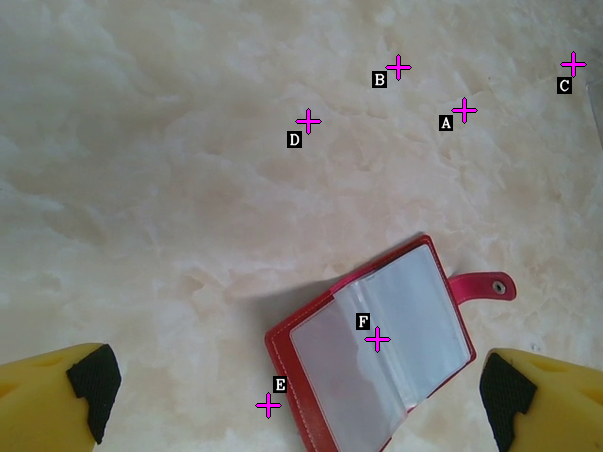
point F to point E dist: 81 millimetres
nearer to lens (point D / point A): point D
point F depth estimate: 242 millimetres
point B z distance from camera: 299 millimetres
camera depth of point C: 420 millimetres
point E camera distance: 214 millimetres
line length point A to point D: 162 millimetres
